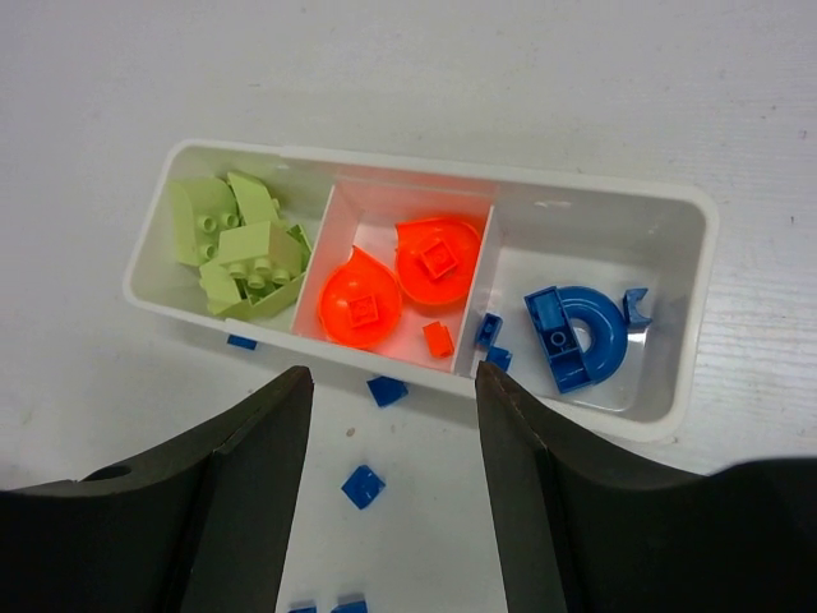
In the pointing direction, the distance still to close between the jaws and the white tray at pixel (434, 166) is 11.5 cm.
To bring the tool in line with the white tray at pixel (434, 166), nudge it right.
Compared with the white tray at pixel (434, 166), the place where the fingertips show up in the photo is lower.
